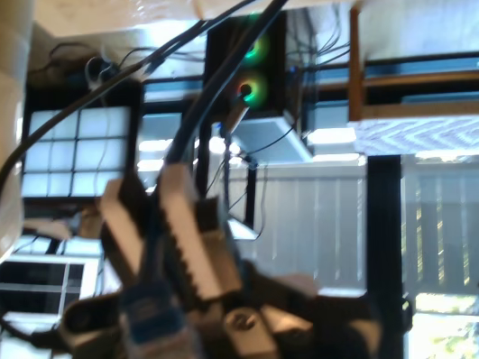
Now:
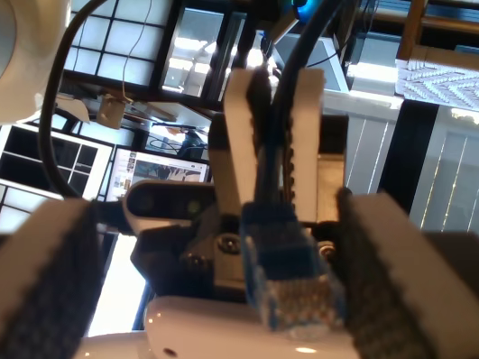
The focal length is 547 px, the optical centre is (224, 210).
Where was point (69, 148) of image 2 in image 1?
[56, 269]
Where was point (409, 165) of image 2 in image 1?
[387, 216]
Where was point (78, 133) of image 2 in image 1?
[62, 253]
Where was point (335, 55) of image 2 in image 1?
[291, 130]
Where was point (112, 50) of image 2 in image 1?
[81, 168]
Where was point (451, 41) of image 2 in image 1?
[397, 94]
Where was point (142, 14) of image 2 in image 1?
[103, 130]
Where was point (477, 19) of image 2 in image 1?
[415, 70]
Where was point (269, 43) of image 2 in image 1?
[226, 133]
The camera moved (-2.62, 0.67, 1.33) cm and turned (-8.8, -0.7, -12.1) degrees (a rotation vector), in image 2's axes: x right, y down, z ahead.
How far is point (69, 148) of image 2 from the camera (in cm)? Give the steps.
Same point in image 1: (56, 269)
Lens distortion: small
Corrected for the turn = (56, 269) rotated by (8.8, 0.7, 12.1) degrees = (63, 150)
Disparity in x = 63 - 69 = -6 px, too small to triangulate
Estimated depth ≈ 233.7 cm
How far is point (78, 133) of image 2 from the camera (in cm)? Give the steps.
Same point in image 1: (62, 253)
Lens distortion: small
Corrected for the turn = (62, 253) rotated by (8.8, 0.7, 12.1) degrees = (72, 135)
Disparity in x = 72 - 78 = -6 px, too small to triangulate
Estimated depth ≈ 238.0 cm
